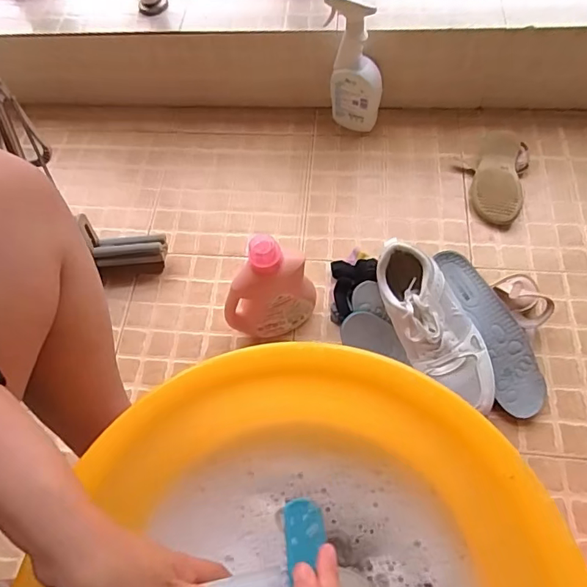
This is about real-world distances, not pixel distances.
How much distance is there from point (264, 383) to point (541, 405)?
0.506 m

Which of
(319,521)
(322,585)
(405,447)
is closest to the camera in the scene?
(322,585)

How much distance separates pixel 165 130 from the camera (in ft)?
3.295

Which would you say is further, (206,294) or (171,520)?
(206,294)

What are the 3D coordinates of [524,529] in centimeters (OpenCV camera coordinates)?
(16.3, 16.6, 35.6)

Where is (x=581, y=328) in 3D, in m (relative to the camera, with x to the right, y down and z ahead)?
(0.463, 0.054, 0.784)

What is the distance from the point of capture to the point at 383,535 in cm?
43.2

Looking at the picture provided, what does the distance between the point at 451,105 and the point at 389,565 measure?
2.861ft

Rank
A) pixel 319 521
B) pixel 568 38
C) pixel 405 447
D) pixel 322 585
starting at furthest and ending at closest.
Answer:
pixel 568 38, pixel 405 447, pixel 319 521, pixel 322 585

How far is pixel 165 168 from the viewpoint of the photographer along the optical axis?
3.176ft

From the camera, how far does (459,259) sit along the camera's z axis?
0.780 m

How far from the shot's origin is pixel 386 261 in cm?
71.5

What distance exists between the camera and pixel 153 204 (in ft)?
3.080

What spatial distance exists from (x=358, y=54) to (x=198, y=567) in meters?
0.797

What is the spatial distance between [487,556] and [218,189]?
2.479 feet

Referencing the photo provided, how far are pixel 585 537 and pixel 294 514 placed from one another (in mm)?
509

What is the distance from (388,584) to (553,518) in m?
0.148

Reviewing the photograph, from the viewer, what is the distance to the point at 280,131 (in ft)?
3.250

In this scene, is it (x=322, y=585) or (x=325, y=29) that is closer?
(x=322, y=585)

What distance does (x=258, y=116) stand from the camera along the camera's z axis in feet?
3.313

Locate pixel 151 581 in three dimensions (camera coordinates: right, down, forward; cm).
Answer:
(-8.4, 16.9, 30.0)

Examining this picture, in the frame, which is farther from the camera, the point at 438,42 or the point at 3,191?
the point at 438,42

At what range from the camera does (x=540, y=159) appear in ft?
3.019
